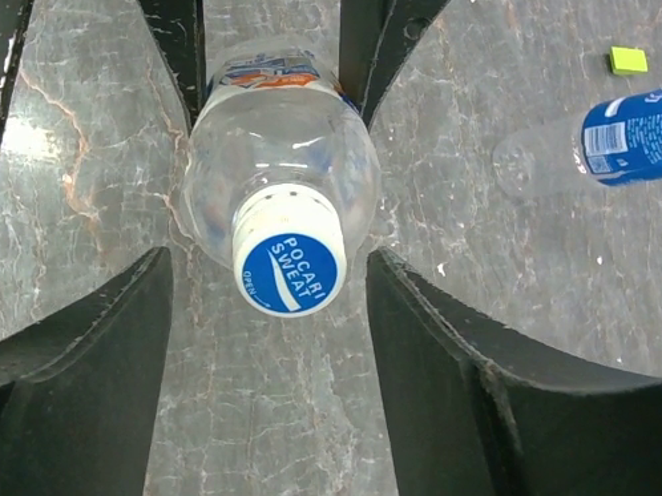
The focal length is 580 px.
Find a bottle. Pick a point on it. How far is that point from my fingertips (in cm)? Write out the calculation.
Where the fingertips would meet: at (268, 258), depth ≈ 15.0 cm
Bottle: at (283, 164), depth ≈ 17.2 cm
Forward = object depth − fingertip depth = 17.2 − 15.0 = 2.2 cm
Right of the fingertips ≈ 0.4 cm
Down from the fingertips ≈ -2.5 cm
Total distance = √(forward² + right² + down²) = √(2.2² + 0.4² + (-2.5)²) = 3.4 cm
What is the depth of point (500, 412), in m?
0.060
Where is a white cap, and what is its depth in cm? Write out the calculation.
Location: (287, 254)
Opposite edges: (289, 184), (289, 317)
Size in the image = 317 − 184 = 133 px
Actual size ≈ 3.6 cm
Depth = focal length × actual size ÷ size in the image = 580 × 3.6 ÷ 133 = 15.7 cm
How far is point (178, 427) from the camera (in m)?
0.374
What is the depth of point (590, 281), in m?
0.559
